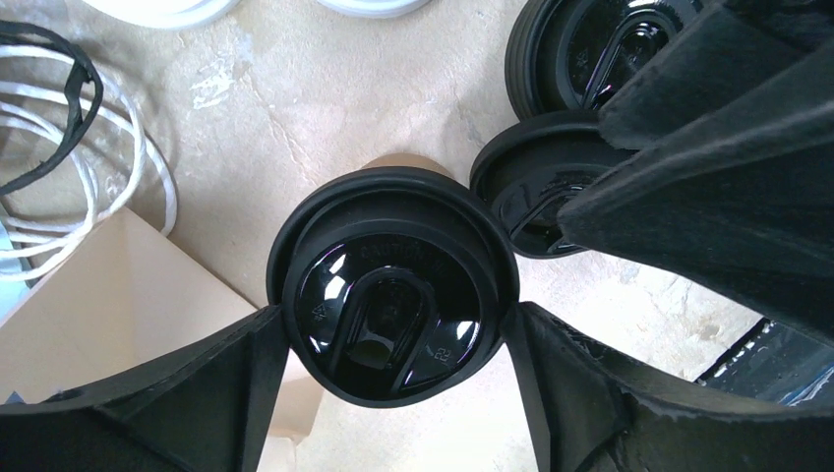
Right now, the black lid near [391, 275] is 2.5 cm from the gripper tips.
